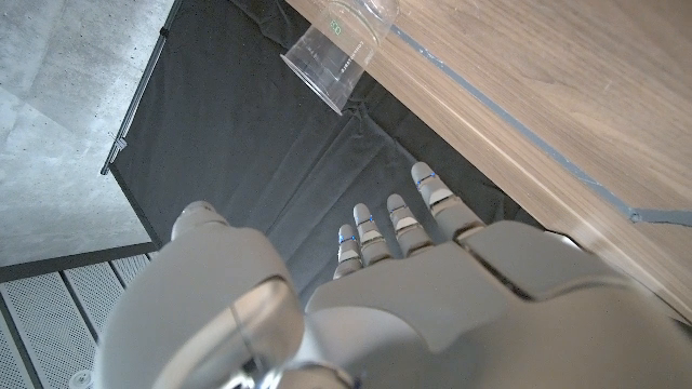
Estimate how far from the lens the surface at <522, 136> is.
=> Approximately 28.1 cm
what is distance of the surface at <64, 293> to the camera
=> Approximately 116.0 cm
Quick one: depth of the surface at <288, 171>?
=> Approximately 66.7 cm
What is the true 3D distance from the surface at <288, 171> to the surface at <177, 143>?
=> Approximately 47.7 cm
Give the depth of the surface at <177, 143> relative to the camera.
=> Approximately 84.7 cm
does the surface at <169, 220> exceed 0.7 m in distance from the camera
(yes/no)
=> Yes
